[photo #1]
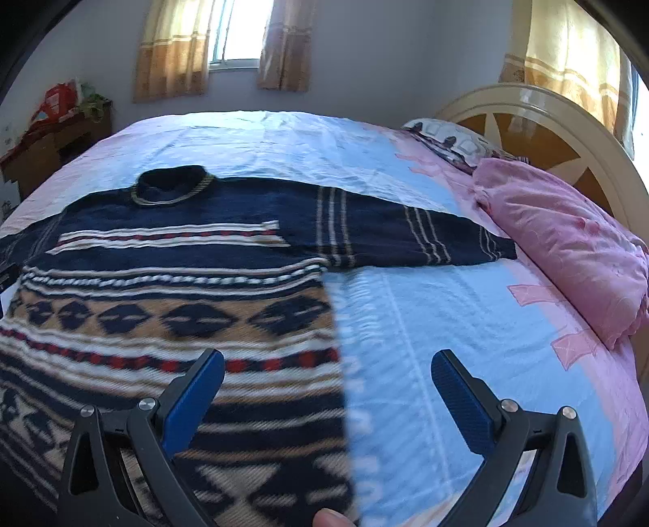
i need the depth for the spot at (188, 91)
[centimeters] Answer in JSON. {"answer_cm": 135.0}
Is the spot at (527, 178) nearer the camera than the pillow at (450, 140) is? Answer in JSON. {"answer": true}
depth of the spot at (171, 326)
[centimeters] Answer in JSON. {"answer_cm": 17.4}
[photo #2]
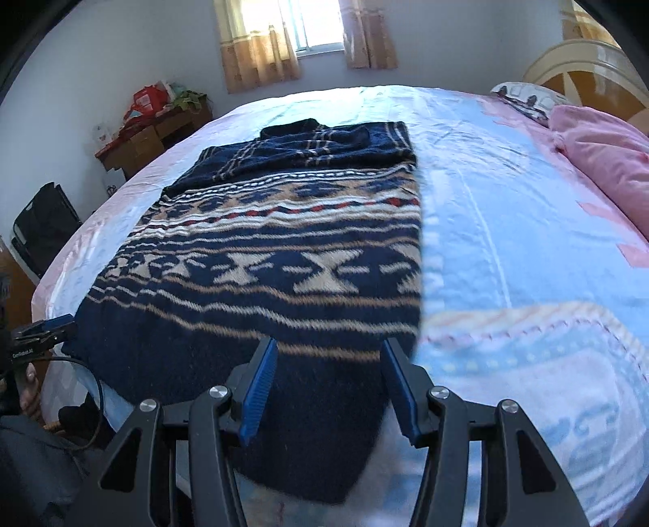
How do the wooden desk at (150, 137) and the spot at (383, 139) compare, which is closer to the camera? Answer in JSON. {"answer": "spot at (383, 139)"}
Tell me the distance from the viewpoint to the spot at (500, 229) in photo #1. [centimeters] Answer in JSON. {"answer_cm": 45.0}
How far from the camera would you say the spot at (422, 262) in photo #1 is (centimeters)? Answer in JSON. {"answer_cm": 30.6}
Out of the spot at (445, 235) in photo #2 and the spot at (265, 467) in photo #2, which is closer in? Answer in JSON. {"answer": "spot at (265, 467) in photo #2"}
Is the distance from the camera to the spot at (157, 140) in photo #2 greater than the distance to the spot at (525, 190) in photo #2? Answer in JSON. {"answer": true}
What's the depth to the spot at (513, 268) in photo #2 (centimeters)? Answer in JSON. {"answer_cm": 15.9}
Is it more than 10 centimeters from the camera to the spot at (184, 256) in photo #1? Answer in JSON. {"answer": true}
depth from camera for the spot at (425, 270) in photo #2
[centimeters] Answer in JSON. {"answer_cm": 16.8}
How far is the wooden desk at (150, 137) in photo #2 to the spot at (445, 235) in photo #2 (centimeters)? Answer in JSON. {"answer_cm": 222.4}
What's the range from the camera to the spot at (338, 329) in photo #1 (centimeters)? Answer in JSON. {"answer_cm": 21.0}
